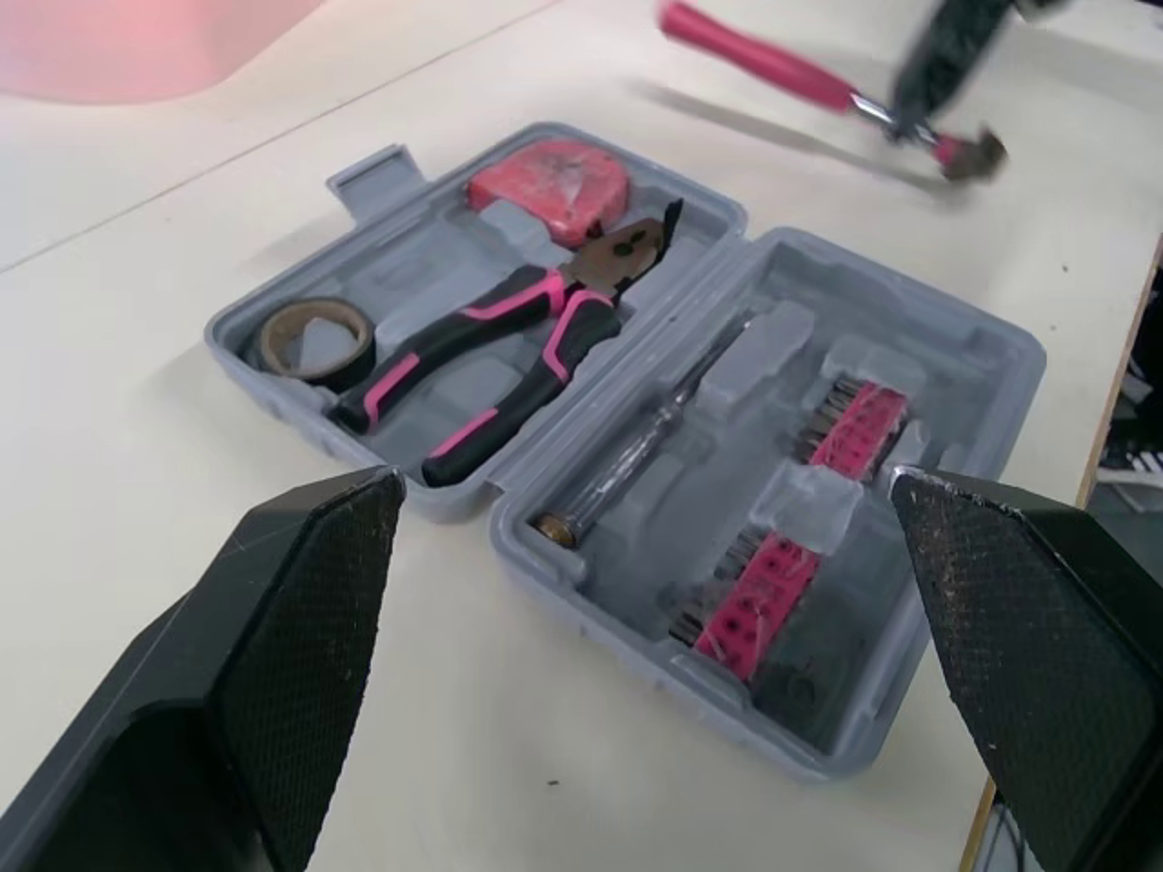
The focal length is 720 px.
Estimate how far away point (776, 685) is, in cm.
19.5
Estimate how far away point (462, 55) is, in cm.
42.0
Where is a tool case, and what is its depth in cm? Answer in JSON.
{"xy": [829, 313], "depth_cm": 28.8}
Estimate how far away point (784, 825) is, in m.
0.179
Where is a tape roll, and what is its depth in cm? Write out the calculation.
Position in the image: (284, 326)
Opposite edges: (261, 324), (375, 356)
Size in the image = √((375 − 261)² + (356 − 324)²) = 118 px
Physical size ≈ 4.3 cm
Depth = focal length × physical size / size in the image = 720 × 4.3 / 118 = 26.2 cm
